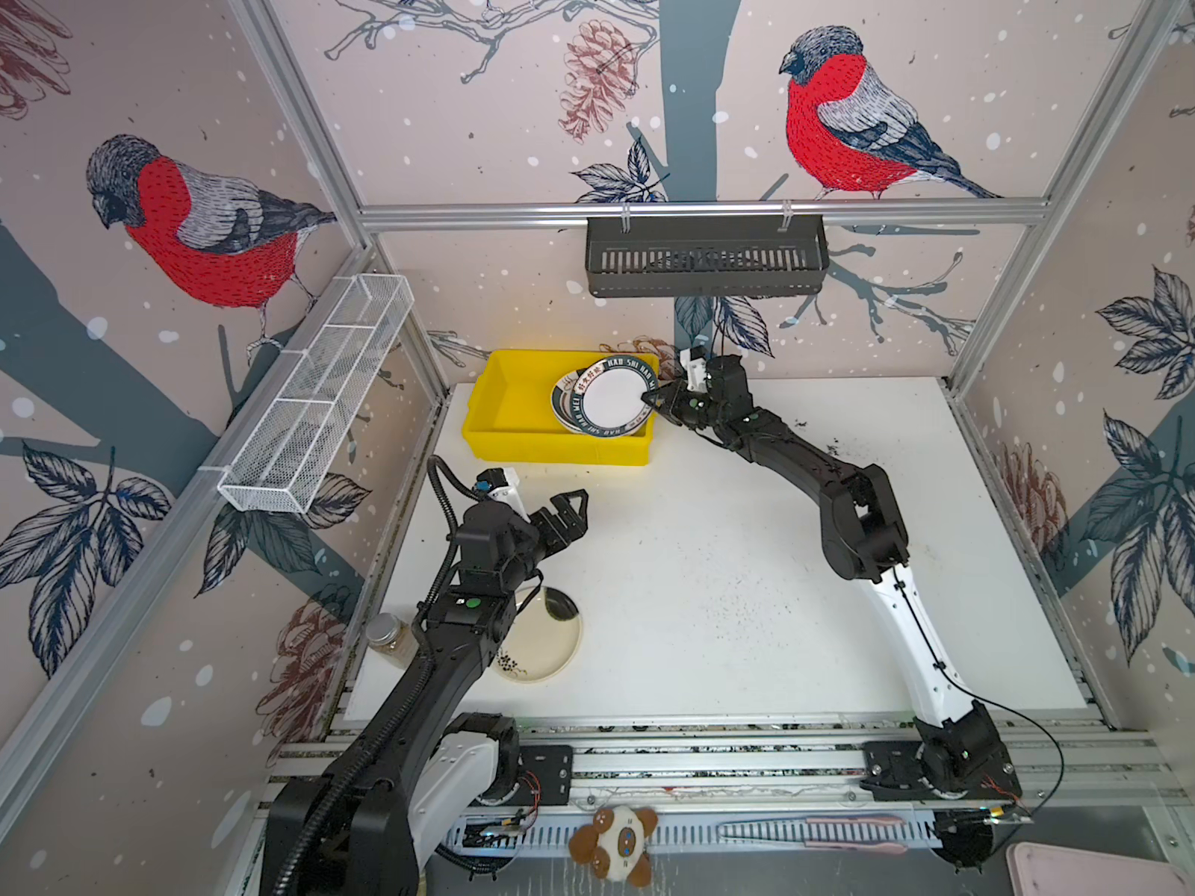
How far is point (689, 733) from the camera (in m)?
0.802
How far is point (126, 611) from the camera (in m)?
0.528
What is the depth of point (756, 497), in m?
0.997
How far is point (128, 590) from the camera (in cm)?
54.3
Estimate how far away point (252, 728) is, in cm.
73.5
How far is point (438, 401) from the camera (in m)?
1.294
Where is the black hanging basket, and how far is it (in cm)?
(627, 255), 97.2 cm
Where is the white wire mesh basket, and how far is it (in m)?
(281, 463), 0.717 m
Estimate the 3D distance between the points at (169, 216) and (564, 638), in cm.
75.3
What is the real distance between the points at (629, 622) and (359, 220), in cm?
83.4
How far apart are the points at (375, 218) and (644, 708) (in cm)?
93.3
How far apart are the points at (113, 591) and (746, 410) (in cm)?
79.4
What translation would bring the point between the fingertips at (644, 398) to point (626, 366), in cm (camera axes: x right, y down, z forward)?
-3.9, -6.8, 5.6
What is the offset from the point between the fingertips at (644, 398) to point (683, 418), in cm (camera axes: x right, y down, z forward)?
7.4, 4.0, -6.8
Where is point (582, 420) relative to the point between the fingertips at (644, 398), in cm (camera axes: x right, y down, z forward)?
-12.1, 4.2, 1.8
